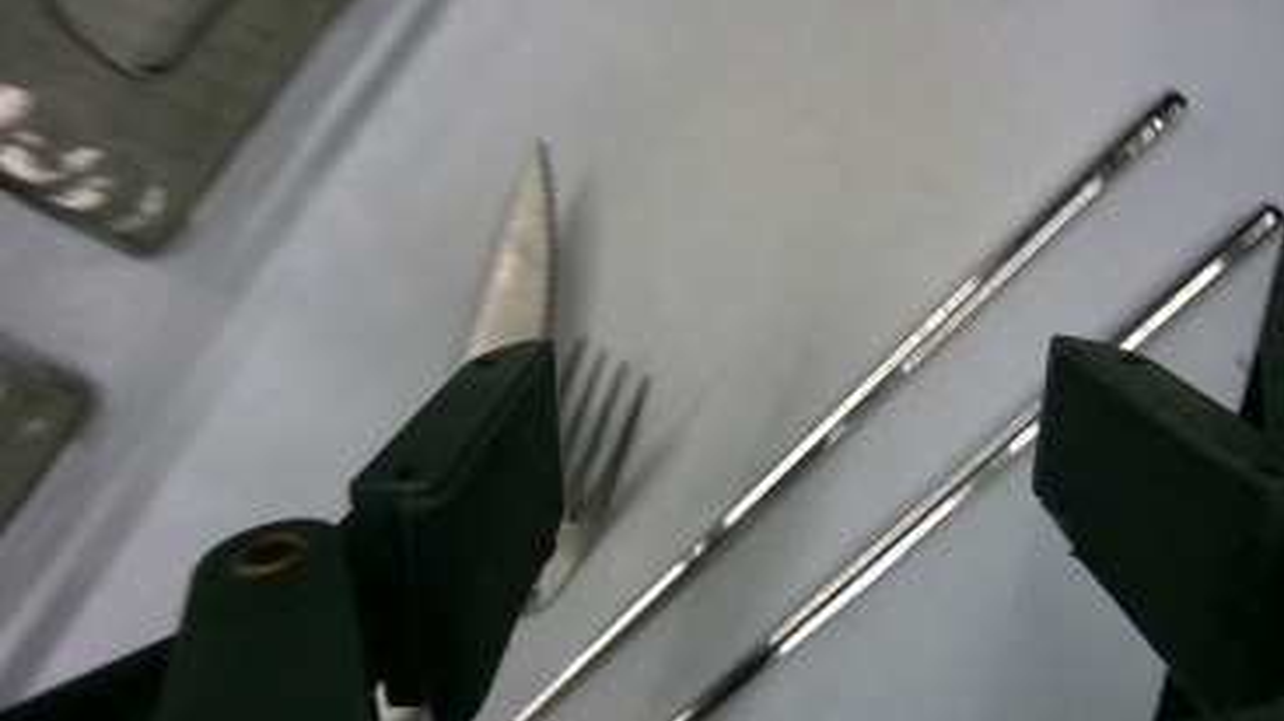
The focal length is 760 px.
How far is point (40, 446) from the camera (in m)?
0.169
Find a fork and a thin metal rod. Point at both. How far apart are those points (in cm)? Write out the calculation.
Fork: pixel (600, 393), depth ~ 17.9 cm
Thin metal rod: pixel (1002, 267), depth ~ 18.5 cm
Difference across the image ~ 10.1 cm
Depth difference = 18.5 - 17.9 = 0.6 cm
Straight-line distance = sqrt(difference across the image**2 + depth difference**2) = sqrt(10.1**2 + 0.6**2) = 10.1 cm
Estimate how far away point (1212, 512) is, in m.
0.071
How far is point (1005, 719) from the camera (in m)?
0.156
